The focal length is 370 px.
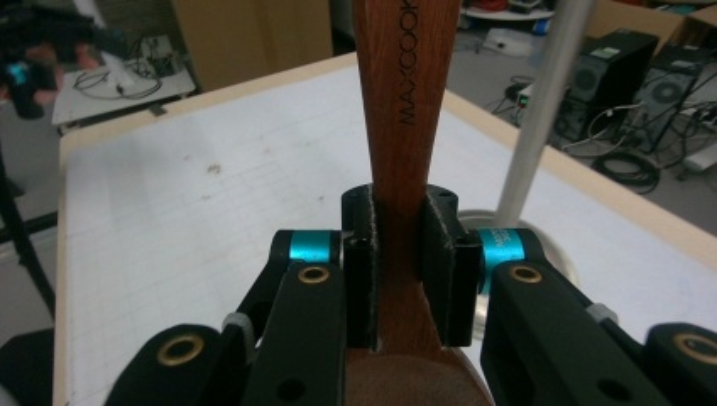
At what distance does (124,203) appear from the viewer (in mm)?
432

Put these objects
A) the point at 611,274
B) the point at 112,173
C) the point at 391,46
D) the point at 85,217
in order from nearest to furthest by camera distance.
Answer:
1. the point at 391,46
2. the point at 611,274
3. the point at 85,217
4. the point at 112,173

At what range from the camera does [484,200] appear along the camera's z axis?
40.6 centimetres

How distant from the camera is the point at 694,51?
142.0cm

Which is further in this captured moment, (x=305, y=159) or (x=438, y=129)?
(x=438, y=129)

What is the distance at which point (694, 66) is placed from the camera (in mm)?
1318

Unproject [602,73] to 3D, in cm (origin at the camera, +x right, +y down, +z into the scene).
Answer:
(93.0, -49.0, 138.7)

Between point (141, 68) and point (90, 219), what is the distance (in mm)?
2093

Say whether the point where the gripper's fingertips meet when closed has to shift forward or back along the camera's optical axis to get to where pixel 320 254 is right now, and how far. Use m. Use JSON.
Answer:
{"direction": "back", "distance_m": 0.032}

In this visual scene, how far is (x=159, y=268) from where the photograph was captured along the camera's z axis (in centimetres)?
35.7

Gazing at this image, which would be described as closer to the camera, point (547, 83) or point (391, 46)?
point (391, 46)

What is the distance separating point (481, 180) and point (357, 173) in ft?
0.482

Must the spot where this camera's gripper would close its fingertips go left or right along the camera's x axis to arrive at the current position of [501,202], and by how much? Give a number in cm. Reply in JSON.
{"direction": "right", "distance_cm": 10.1}

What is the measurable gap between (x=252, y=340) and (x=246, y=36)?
6.654 feet

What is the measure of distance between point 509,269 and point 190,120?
601mm

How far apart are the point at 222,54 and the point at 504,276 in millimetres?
2046

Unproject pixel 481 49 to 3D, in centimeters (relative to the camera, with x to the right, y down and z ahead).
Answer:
(82.0, -101.8, 244.5)

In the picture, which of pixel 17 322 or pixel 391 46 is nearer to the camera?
pixel 391 46

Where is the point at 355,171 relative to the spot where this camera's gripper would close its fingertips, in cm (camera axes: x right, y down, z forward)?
(-1.2, -4.4, 34.2)

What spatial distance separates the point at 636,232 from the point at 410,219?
376mm

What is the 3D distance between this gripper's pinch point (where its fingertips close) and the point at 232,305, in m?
0.255

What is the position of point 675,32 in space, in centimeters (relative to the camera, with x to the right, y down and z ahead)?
(164.0, -87.6, 189.1)

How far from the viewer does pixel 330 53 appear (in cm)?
206.3

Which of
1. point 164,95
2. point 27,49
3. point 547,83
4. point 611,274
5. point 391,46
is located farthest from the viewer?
point 164,95

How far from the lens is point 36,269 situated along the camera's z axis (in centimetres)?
38.4

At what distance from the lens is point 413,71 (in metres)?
0.075

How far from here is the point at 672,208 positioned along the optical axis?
128.0 centimetres
